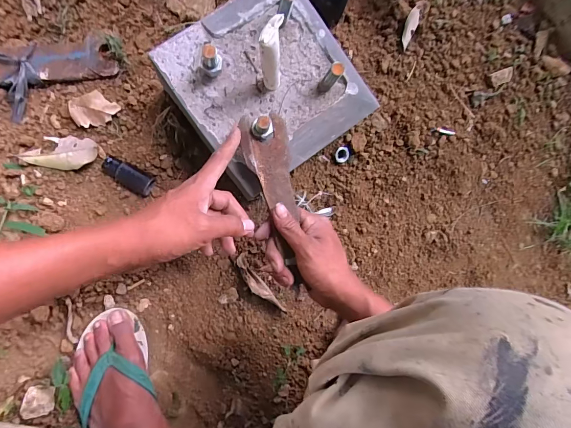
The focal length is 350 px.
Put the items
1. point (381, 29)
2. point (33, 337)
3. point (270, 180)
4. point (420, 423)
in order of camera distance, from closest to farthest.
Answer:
point (420, 423) → point (270, 180) → point (33, 337) → point (381, 29)

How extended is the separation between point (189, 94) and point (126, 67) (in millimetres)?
186

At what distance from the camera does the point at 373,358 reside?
0.190 m

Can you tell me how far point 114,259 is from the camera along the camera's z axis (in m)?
0.283

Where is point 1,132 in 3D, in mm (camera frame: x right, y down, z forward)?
(-424, -122, 518)

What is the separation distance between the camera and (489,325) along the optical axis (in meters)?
0.166

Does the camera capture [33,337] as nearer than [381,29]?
Yes

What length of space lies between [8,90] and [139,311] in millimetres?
381

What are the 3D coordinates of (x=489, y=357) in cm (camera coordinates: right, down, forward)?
(8.9, 6.3, 15.2)

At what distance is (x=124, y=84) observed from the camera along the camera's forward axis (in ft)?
1.725

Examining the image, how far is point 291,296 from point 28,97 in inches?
19.73

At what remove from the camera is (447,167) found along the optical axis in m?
0.573

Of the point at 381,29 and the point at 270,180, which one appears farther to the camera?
the point at 381,29

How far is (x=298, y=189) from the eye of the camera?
0.533 m

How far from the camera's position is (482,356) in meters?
0.153

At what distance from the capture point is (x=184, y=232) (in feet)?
0.988

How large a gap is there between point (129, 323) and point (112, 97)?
0.338 meters

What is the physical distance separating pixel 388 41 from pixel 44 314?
2.199ft

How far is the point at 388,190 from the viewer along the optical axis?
56.9 cm

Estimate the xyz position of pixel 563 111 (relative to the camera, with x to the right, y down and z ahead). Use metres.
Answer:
(0.492, -0.181, 0.613)

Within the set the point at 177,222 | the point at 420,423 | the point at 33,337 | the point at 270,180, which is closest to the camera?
the point at 420,423

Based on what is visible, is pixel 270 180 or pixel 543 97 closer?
pixel 270 180

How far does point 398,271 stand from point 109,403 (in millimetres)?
458
